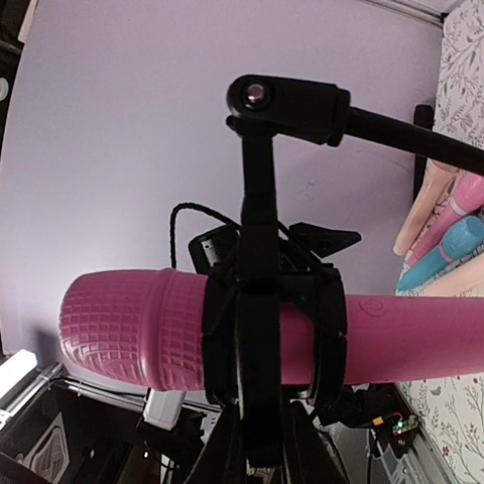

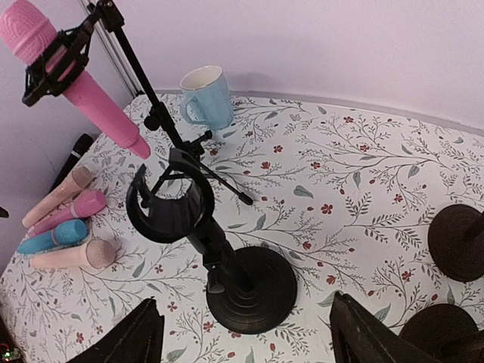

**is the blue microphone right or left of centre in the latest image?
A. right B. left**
B

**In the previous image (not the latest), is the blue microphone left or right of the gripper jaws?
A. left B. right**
B

